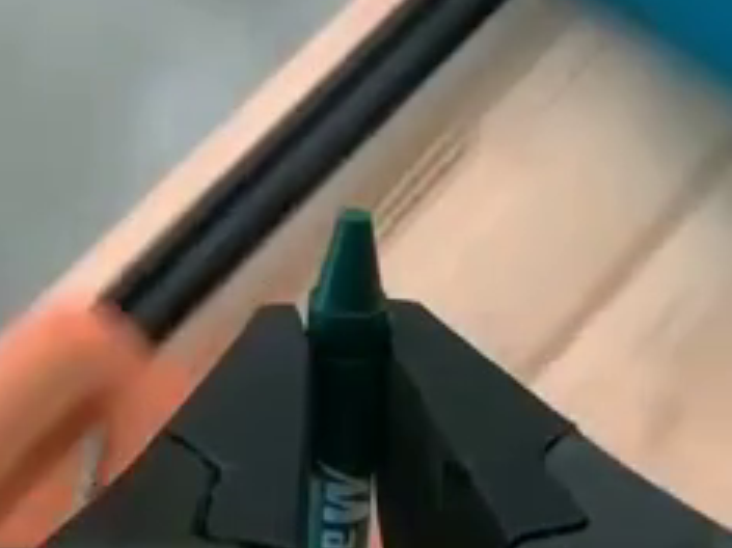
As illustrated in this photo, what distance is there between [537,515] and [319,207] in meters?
0.286

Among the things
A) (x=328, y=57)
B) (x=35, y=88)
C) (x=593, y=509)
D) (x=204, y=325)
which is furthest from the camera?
(x=35, y=88)

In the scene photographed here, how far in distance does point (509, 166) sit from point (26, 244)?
1.160 metres

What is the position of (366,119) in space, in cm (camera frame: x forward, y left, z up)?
(35.3, 0.1, 5.4)

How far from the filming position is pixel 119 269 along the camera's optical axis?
33.7 centimetres

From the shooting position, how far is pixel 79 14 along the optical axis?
152.0cm

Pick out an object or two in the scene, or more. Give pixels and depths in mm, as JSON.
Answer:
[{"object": "thin dark-green crayon stick", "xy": [337, 456], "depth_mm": 94}]

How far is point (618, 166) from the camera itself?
341mm

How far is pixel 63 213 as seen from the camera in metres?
1.389

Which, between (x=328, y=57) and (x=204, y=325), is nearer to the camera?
(x=204, y=325)

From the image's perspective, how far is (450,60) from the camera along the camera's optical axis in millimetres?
364

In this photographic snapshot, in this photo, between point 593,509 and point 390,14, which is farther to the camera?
point 390,14

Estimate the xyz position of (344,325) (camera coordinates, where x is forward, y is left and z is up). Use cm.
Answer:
(9.6, 0.2, -0.5)

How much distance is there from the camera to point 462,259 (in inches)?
13.20

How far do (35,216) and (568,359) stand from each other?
3.942ft

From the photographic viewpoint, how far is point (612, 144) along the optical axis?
34.4cm

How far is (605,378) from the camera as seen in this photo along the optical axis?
31.6cm

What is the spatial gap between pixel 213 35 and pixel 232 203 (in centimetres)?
118.3
